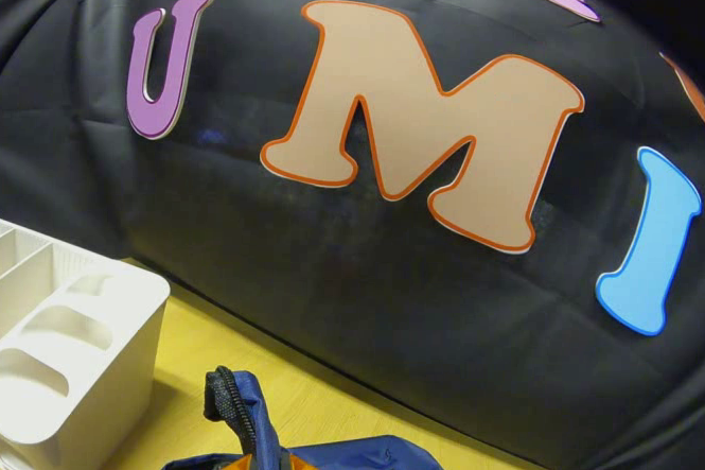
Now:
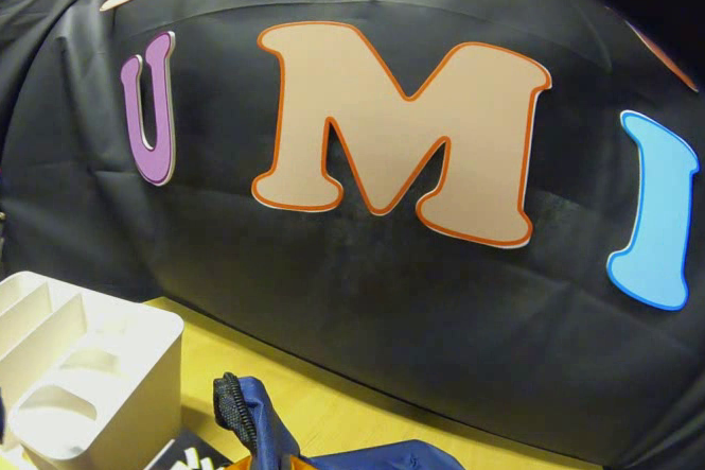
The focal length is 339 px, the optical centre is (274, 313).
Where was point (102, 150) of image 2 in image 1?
[94, 99]
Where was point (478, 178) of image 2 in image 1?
[494, 181]
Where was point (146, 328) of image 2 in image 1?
[127, 290]
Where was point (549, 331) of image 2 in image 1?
[532, 337]
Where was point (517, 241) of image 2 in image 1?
[519, 247]
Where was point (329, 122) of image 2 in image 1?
[358, 100]
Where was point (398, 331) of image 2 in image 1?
[383, 320]
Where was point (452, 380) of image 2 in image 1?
[428, 374]
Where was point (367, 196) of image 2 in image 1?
[381, 180]
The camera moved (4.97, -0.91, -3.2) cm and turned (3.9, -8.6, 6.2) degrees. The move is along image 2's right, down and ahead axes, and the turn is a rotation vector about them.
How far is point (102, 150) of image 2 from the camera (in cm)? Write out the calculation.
Match in image 1: (94, 99)
Lens distortion: too large to triangulate
Estimated depth ≈ 57.4 cm
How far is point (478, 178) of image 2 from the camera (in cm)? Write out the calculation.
Match in image 1: (494, 181)
Lens distortion: too large to triangulate
Estimated depth ≈ 31.7 cm
